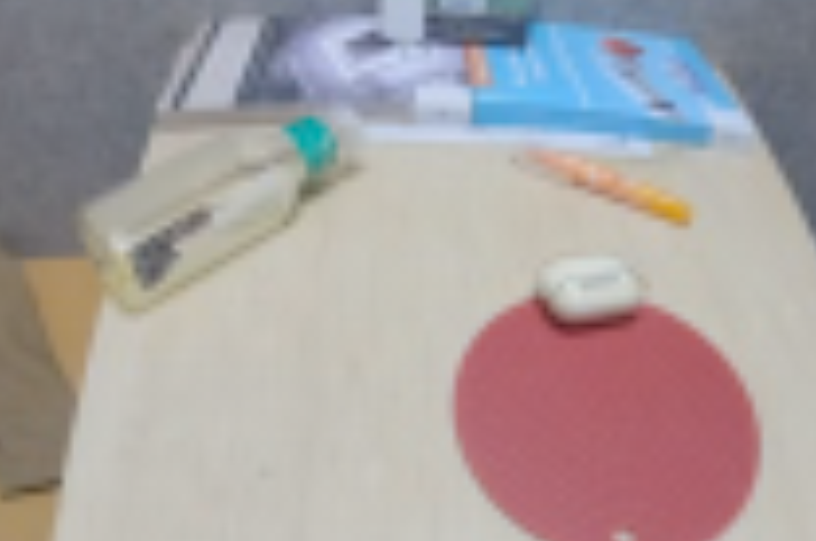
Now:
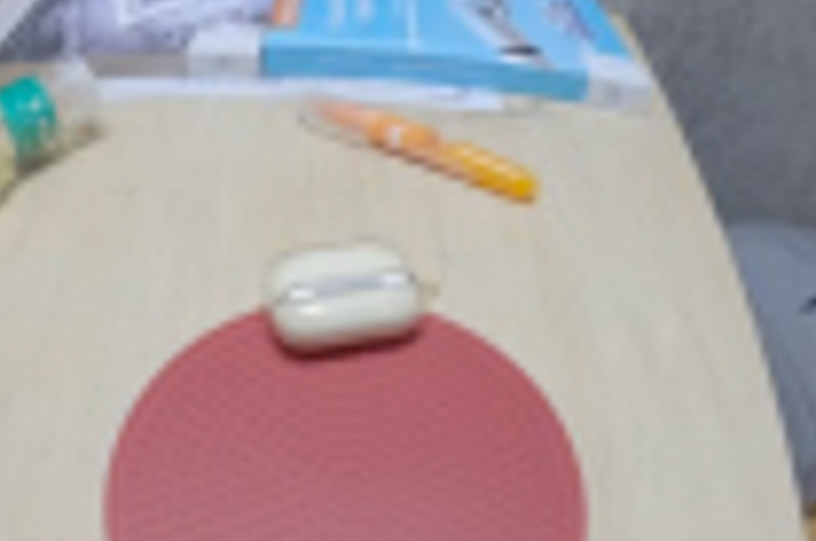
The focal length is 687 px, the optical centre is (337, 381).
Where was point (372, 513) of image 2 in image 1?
[633, 427]
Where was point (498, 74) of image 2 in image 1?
[647, 125]
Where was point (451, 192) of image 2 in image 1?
[633, 217]
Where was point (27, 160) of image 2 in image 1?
[306, 186]
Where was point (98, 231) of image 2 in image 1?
[386, 243]
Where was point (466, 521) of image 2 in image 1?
[690, 431]
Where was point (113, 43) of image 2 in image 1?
[346, 92]
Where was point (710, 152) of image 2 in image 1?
[791, 179]
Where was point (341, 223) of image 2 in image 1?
[565, 240]
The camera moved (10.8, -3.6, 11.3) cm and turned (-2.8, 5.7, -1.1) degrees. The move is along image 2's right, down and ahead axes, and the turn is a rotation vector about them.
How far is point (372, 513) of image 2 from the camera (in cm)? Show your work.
Match in image 1: (633, 427)
Lens distortion: too large to triangulate
Depth by eye ≈ 23.7 cm
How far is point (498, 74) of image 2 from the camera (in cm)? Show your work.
Match in image 1: (647, 125)
Lens distortion: too large to triangulate
Depth by eye ≈ 39.8 cm
